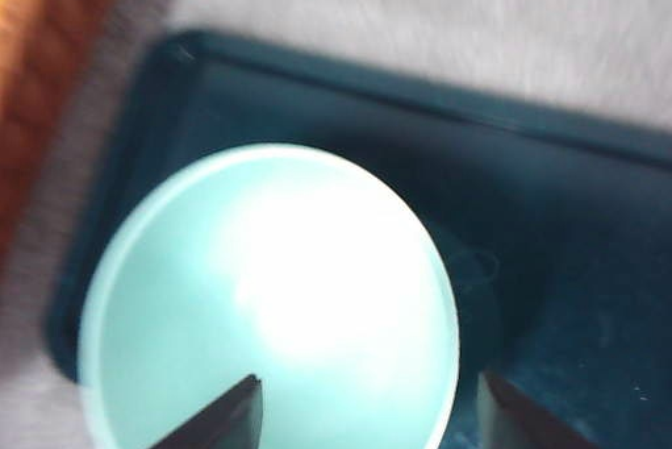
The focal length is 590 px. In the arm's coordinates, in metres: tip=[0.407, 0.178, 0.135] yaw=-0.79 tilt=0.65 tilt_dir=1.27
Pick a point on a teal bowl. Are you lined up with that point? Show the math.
Teal bowl: pixel (272, 262)
Going straight down, the gripper lands at: (427, 387)
Gap right in the image ~ -0.070 m
Gap up in the image ~ 0.046 m
Image right, in the arm's axes = (cos(yaw), sin(yaw)) = (cos(-0.79), sin(-0.79)) = (0.704, -0.710)
Image up, in the arm's axes = (-sin(yaw), cos(yaw)) = (0.710, 0.704)
Move = gap right * image right + gap up * image up = -0.070 * (0.704, -0.710) + 0.046 * (0.710, 0.704) = (-0.017, 0.082) m
Goal = tip + move = (0.407, 0.178) + (-0.017, 0.082) = (0.390, 0.260) m
Distance to move = sqrt((-0.017)**2 + 0.082**2) = 0.084 m
Lined up (within 0.02 m)? 0.084 >= 0.02, so no
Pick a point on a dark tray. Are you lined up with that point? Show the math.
Dark tray: pixel (621, 242)
Going straight down, the gripper lands at: (427, 387)
Gap right in the image ~ 0.056 m
Gap up in the image ~ 0.048 m
Image right, in the arm's axes = (cos(yaw), sin(yaw)) = (cos(-0.79), sin(-0.79)) = (0.704, -0.710)
Image up, in the arm's axes = (-sin(yaw), cos(yaw)) = (0.710, 0.704)
Move = gap right * image right + gap up * image up = 0.056 * (0.704, -0.710) + 0.048 * (0.710, 0.704) = (0.074, -0.006) m
Goal = tip + move = (0.407, 0.178) + (0.074, -0.006) = (0.481, 0.172) m
Distance to move = sqrt(0.074**2 + (-0.006)**2) = 0.074 m
Lined up (within 0.02 m)? 0.074 >= 0.02, so no
